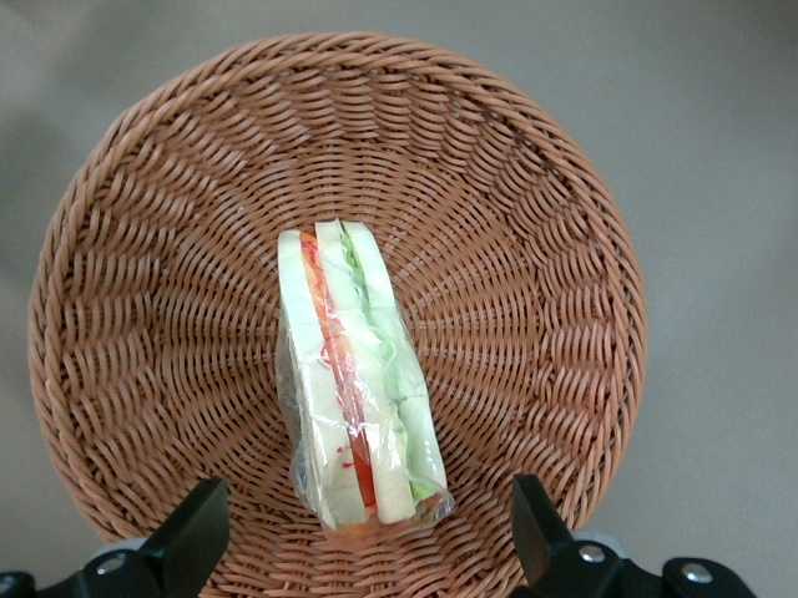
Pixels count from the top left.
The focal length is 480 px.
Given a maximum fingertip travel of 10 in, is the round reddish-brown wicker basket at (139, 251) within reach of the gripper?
Yes.
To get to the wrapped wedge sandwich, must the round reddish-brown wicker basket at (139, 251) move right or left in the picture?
Right.
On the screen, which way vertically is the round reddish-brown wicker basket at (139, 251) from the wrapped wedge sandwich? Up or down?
Up.
